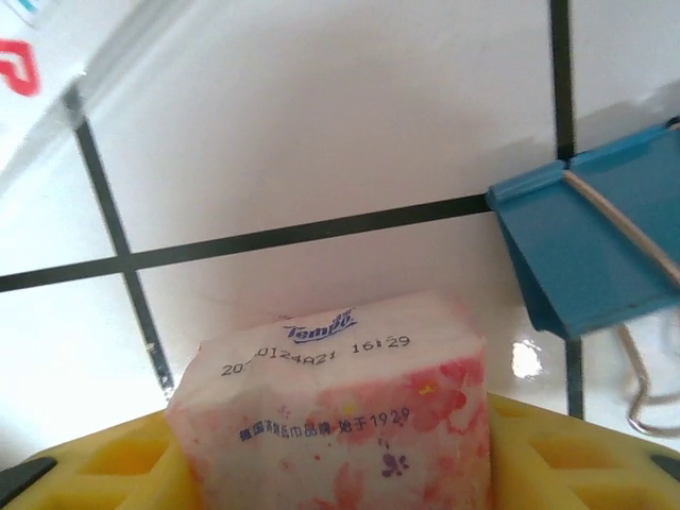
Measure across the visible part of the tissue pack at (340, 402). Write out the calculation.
Actual size ≈ 5.2 cm
Edges: (169, 402), (487, 402)
Size in pixels = 487 - 169 = 318 px
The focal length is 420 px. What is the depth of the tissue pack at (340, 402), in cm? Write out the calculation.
Distance = focal length * actual size / size in pixels = 420 * 5.2 / 318 = 6.9 cm
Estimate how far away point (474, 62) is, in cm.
8.1
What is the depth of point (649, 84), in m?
0.080
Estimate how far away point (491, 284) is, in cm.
9.4
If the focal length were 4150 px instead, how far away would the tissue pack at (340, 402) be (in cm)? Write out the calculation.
Distance = focal length * actual size / size in pixels = 4150 * 5.2 / 318 = 67.9 cm
